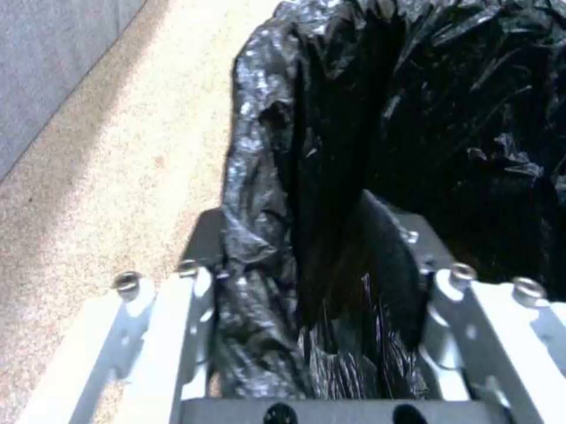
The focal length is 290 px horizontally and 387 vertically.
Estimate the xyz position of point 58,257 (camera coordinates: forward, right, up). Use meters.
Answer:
(0.333, -0.266, -0.041)

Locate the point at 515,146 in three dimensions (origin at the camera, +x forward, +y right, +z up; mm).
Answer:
(184, 148, 31)

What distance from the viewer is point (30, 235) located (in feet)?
1.106

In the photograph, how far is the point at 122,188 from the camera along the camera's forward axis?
38.6 cm

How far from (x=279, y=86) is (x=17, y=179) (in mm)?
408

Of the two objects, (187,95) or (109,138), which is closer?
(109,138)

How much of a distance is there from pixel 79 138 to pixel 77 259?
14.7 centimetres

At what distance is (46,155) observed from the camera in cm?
38.5

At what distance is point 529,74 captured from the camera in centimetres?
17.0

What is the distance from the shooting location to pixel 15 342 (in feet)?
0.955

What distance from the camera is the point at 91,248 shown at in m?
0.344

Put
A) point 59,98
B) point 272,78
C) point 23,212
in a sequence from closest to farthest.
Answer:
point 272,78 → point 23,212 → point 59,98

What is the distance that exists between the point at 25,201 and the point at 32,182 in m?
0.022

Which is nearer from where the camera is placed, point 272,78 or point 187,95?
point 272,78

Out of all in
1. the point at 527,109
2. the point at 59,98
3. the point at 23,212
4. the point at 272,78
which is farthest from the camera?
the point at 59,98

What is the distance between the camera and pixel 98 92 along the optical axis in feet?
1.473

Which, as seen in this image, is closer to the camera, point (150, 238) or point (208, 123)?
point (150, 238)

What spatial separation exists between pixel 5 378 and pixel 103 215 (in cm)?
15.3

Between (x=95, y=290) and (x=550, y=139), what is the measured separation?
42.0cm

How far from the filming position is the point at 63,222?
351mm

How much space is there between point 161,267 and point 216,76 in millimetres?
280

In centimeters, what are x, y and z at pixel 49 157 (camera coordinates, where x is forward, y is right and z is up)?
(38.4, -31.9, 5.4)

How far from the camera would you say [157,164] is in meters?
0.412
